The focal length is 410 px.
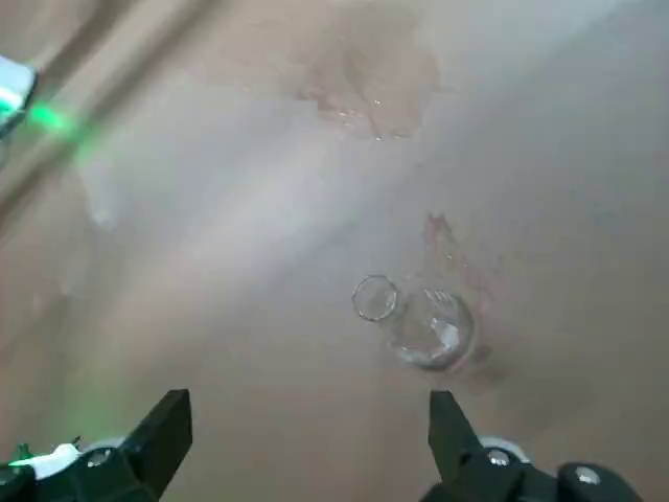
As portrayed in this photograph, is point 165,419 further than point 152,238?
No

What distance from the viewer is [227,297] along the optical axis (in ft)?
1.819

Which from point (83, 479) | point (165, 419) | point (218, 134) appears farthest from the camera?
point (218, 134)

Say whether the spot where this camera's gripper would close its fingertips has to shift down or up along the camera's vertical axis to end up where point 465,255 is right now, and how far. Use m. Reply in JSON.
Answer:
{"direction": "up", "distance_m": 0.051}

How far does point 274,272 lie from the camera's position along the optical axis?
53.1 centimetres

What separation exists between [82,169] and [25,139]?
298 mm

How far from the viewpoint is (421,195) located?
469 mm

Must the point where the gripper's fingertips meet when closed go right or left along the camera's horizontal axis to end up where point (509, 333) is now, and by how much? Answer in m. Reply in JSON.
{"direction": "right", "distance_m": 0.176}

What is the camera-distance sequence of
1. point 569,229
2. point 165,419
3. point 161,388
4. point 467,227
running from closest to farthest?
point 165,419 → point 569,229 → point 467,227 → point 161,388

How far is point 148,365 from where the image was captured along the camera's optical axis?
585mm

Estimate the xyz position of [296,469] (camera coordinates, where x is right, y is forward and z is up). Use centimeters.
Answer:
(-4.4, 44.6, -24.0)

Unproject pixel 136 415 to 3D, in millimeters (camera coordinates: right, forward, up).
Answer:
(-283, 569, -231)

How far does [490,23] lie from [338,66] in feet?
0.683

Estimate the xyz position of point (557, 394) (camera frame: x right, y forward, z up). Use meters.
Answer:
(0.197, 0.358, -0.127)

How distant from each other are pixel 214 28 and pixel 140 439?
81.2 cm

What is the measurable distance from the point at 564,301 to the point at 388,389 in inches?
7.61

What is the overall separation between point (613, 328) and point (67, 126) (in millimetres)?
1063

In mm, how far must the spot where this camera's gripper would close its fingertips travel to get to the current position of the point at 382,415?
295

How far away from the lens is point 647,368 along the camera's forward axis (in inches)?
13.19

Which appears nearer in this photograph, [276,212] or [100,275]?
[276,212]

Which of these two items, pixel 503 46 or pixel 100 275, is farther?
pixel 100 275

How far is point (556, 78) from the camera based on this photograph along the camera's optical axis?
17.16 inches

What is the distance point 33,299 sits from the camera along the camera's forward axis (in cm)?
76.4

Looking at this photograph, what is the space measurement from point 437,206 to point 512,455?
1.256 ft

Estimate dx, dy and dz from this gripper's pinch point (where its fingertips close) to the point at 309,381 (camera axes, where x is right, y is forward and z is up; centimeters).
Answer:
(-2.2, 31.2, -9.4)

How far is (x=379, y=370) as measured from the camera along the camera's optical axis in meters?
0.435

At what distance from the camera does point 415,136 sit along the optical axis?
0.494 metres
